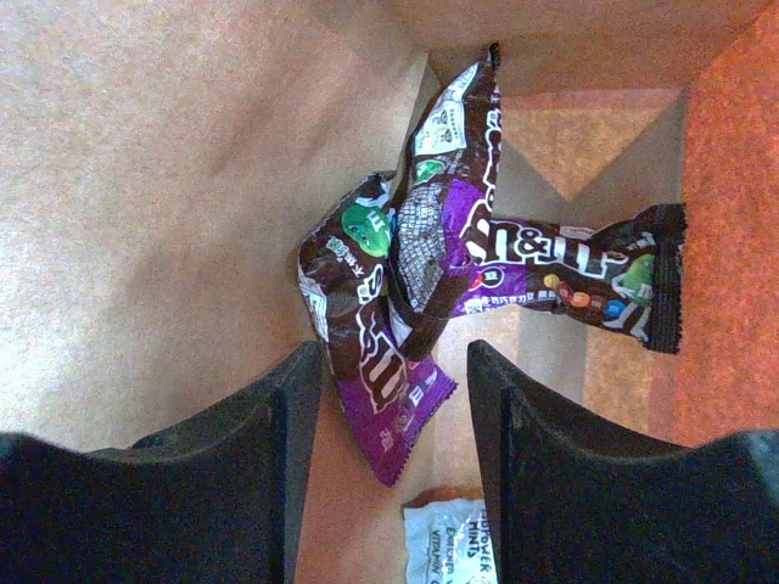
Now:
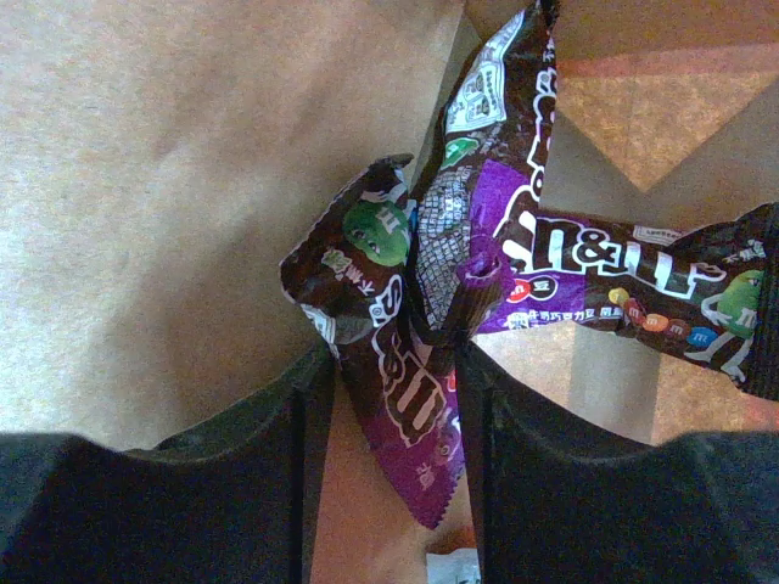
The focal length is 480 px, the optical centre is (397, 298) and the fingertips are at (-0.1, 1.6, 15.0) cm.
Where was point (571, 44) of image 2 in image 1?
[509, 84]
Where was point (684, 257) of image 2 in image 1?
[598, 247]
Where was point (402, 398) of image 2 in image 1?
[374, 369]
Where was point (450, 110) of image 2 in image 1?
[418, 136]
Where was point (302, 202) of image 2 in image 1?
[309, 208]
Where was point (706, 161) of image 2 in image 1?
[613, 175]
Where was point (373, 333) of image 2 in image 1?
[358, 309]
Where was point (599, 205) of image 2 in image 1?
[533, 209]
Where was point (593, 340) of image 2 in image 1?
[534, 320]
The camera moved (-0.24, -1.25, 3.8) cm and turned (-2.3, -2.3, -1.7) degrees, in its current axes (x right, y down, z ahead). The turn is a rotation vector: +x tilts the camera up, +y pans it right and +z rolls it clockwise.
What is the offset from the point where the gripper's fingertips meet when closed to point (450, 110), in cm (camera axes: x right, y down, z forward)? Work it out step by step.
Same point in image 1: (418, 136)
Lens distortion: small
Corrected for the turn = (418, 136) rotated by (2.3, 2.3, 1.7) degrees = (443, 115)
Shift in x = 443 - 450 = -7 px, too small to triangulate
Depth by eye ≈ 13.6 cm
Right of the camera = (x - centre x) * depth / focal length = (450 - 397) * 13.6 / 480 = 1.5 cm
Down from the camera = (y - centre y) * depth / focal length = (110 - 298) * 13.6 / 480 = -5.3 cm
Offset = (right, down, depth) - fingertips = (1.5, -5.3, 13.6) - (-0.1, 1.6, 15.0) = (1.6, -6.9, -1.4) cm
Between the fingers? no
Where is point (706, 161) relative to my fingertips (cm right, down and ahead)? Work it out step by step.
Same point in image 1: (613, 175)
Lens distortion: small
Corrected for the turn = (613, 175) rotated by (2.3, 2.3, 1.7) degrees = (643, 159)
Shift in x = 643 - 706 = -63 px
Pixels from centre = 643 - 397 = 246 px
Depth = (focal length * move right - pixels from centre * move ahead) / shift = (480 * (-0.24) - 246 * 3.8) / (-63) = (-115.2 - 934.8) / (-63) = -1050 / (-63) = 16.7 cm
Right of the camera ≈ 10.9 cm
Down from the camera ≈ -4.9 cm
Offset = (right, down, depth) - fingertips = (10.9, -4.9, 16.7) - (-0.1, 1.6, 15.0) = (11.0, -6.5, 1.7) cm
Between the fingers? no
